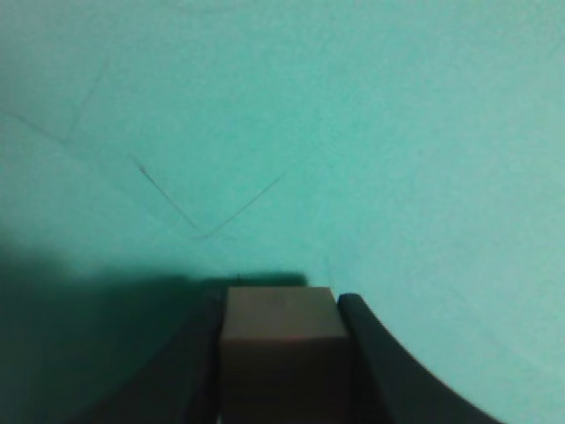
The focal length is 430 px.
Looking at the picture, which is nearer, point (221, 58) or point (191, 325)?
point (191, 325)

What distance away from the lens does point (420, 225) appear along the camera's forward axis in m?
0.137

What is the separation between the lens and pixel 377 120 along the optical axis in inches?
5.13

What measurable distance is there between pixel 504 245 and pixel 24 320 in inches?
5.97

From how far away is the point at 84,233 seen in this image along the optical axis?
0.129 m

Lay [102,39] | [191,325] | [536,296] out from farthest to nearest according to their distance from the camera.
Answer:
1. [536,296]
2. [102,39]
3. [191,325]

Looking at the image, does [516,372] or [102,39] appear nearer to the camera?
[102,39]

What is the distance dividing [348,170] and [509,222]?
56mm

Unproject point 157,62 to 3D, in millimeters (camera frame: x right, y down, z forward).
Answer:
(-36, -38, 123)

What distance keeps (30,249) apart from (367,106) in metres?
0.108

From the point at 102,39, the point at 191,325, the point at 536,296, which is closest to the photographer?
the point at 191,325

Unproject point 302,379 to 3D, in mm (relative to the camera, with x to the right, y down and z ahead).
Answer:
(4, 41, 96)

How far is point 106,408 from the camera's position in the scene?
6.7cm

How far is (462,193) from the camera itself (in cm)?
13.6

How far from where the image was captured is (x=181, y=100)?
125 millimetres

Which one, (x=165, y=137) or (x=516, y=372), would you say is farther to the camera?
(x=516, y=372)

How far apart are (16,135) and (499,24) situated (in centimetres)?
14.3

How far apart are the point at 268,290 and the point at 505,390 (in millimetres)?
96

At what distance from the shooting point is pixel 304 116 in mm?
128

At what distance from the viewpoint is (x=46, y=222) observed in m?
0.128

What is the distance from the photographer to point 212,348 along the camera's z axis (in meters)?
0.092

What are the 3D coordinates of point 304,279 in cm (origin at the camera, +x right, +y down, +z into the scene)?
(0.6, 2.6, 13.7)
